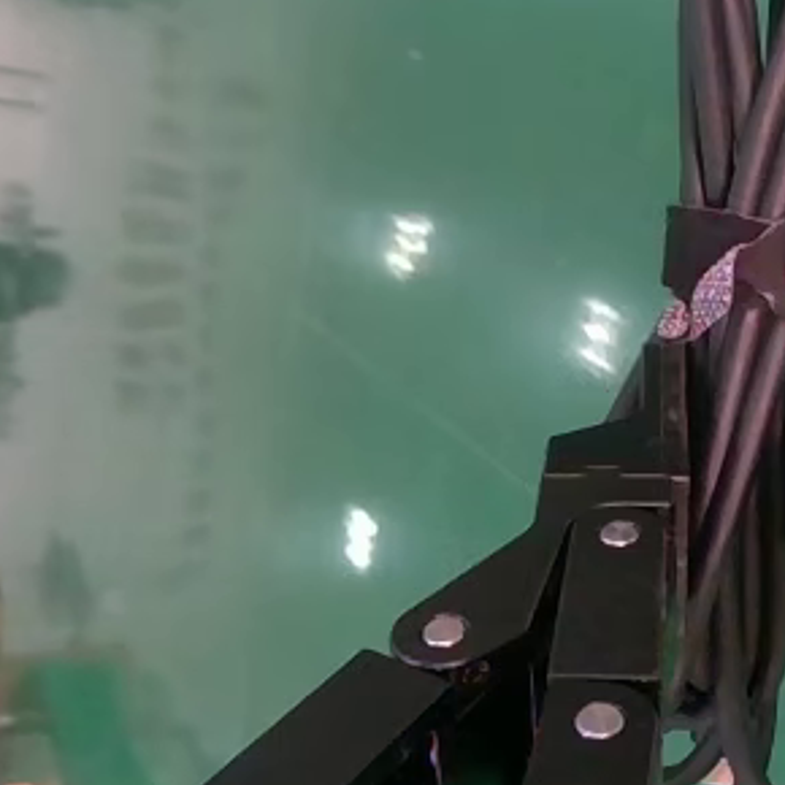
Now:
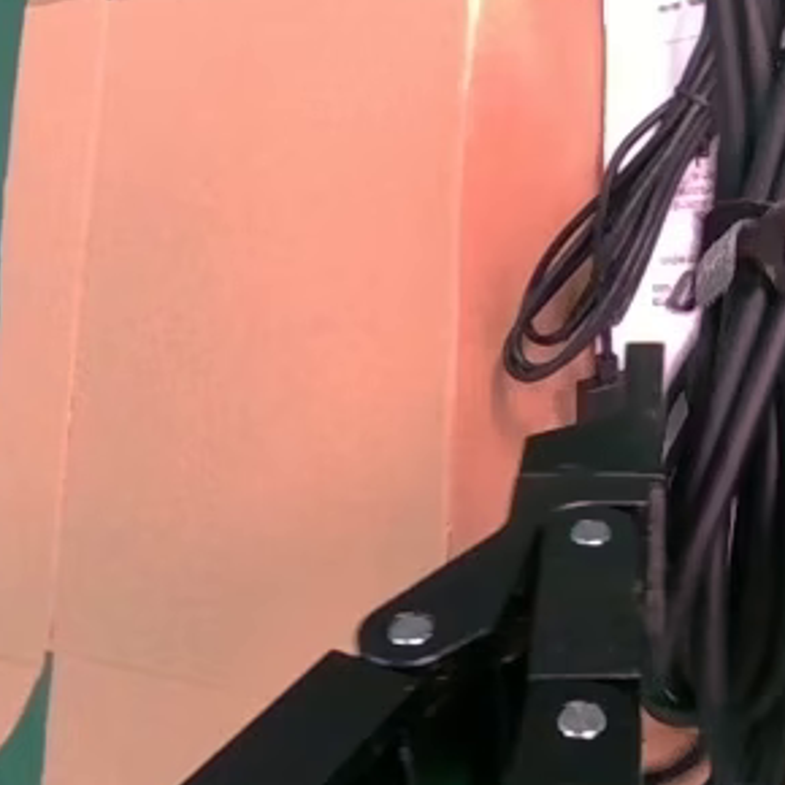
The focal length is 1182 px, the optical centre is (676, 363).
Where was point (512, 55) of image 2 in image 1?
out of view
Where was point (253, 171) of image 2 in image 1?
out of view
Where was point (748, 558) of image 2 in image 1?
moved
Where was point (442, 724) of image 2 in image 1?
on the gripper
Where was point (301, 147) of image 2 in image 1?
out of view
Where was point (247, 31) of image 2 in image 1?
out of view
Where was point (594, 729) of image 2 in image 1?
on the gripper
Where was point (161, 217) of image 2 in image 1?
out of view
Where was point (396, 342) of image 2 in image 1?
out of view
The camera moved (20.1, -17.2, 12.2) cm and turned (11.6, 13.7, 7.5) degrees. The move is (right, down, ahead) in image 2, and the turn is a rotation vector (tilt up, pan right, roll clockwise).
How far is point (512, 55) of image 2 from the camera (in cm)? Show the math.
Match in image 1: out of view, so can't triangulate
Estimated depth ≈ 26.5 cm
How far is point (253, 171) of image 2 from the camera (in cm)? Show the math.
Match in image 1: out of view, so can't triangulate
Estimated depth ≈ 30.0 cm
